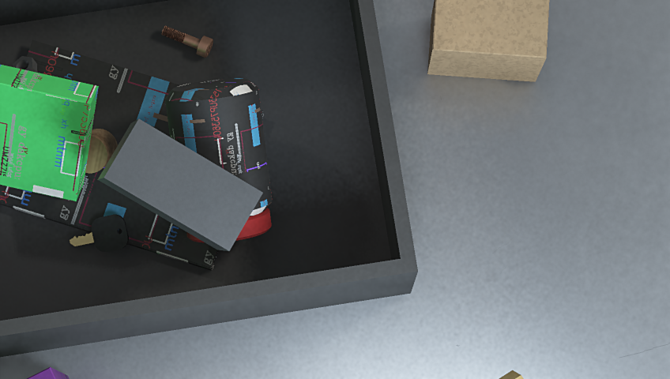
distance from camera to the key at pixel [105, 234], in centimetres? -> About 127 cm.
Depth of the bolt at pixel [190, 40] from the viewer, in centimetres? -> About 130 cm.
Tell me the distance between the bolt at pixel [190, 40] and the block at pixel [180, 185]. Answer in centimetres. -> About 19 cm.
Length of the straight line joining the key at pixel [105, 234] and the box at pixel [488, 39], in centimetres? -> About 31 cm.
How far into the scene is the block at pixel [180, 185], counting from the camera, in centimetres? -> About 115 cm.
Depth to the box at pixel [488, 39], please. Answer in centimetres. -> About 124 cm.
